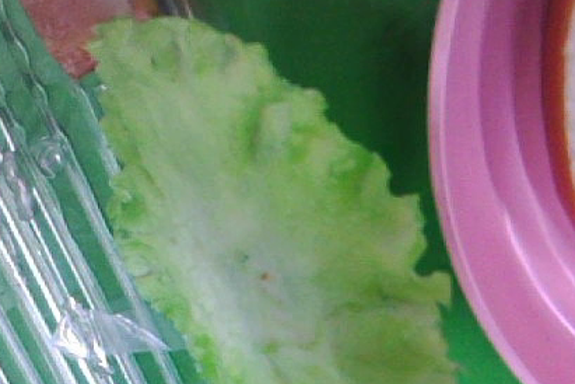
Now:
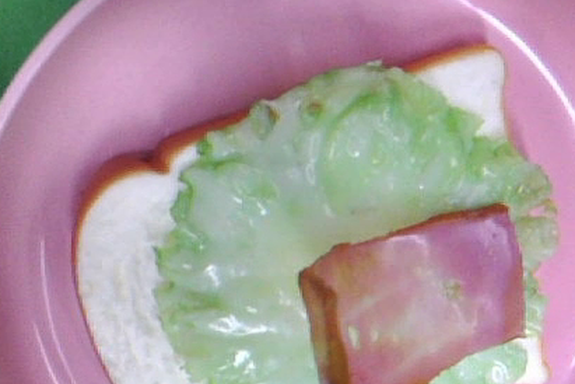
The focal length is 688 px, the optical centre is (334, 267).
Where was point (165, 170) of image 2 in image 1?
out of view
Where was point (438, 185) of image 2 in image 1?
out of view
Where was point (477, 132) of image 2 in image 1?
out of view
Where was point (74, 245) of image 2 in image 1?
out of view
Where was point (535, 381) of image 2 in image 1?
out of view
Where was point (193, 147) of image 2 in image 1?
out of view
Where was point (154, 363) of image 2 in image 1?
out of view
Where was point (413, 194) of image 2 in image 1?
out of view
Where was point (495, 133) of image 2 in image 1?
out of view
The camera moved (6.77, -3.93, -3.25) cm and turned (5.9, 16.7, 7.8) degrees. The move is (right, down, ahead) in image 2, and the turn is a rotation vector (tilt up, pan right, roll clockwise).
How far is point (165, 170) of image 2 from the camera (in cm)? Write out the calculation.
In image 1: out of view, so can't triangulate
Depth by eye ≈ 18.5 cm
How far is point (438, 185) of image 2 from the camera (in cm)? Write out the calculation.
In image 1: out of view, so can't triangulate
Depth by eye ≈ 19.2 cm
